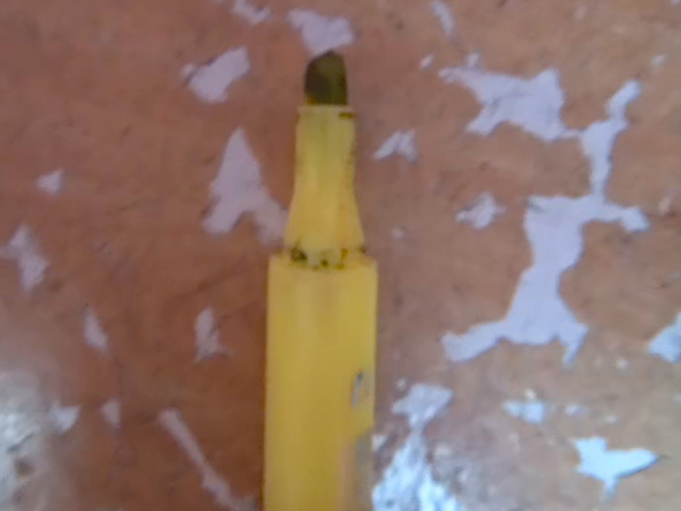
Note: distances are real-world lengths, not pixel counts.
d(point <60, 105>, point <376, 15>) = 1.8 inches
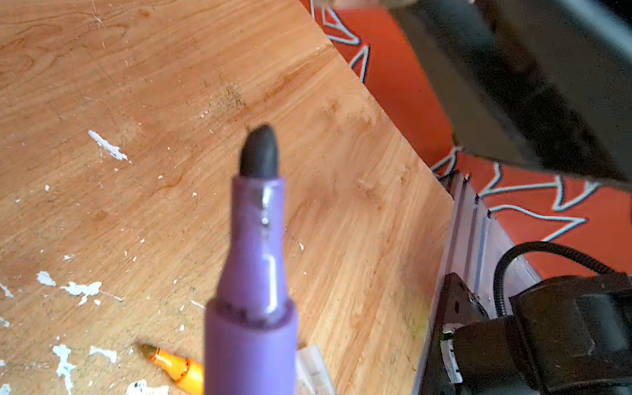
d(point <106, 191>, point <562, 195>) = 24.4 inches
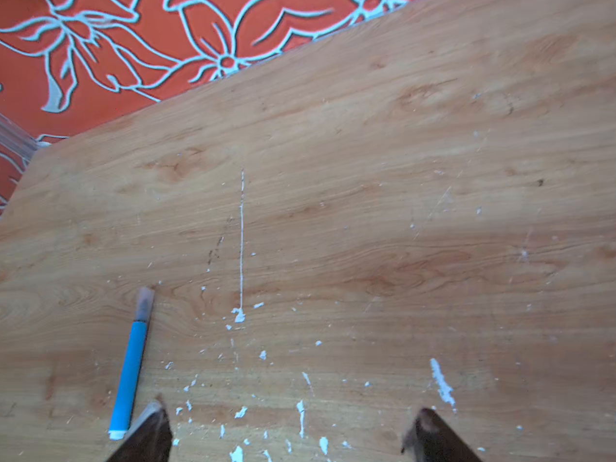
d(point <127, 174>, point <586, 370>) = 21.7 inches
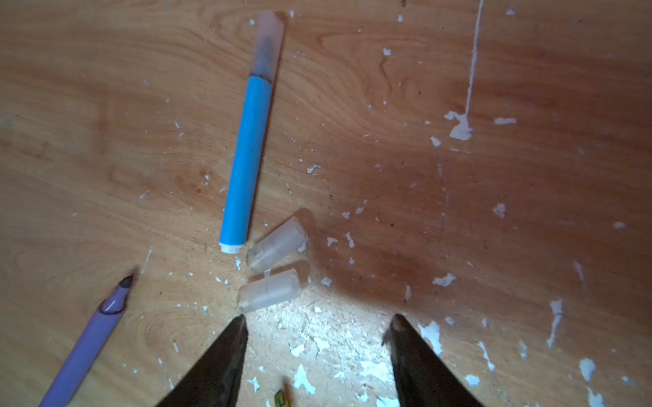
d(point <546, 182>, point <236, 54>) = 7.5 inches
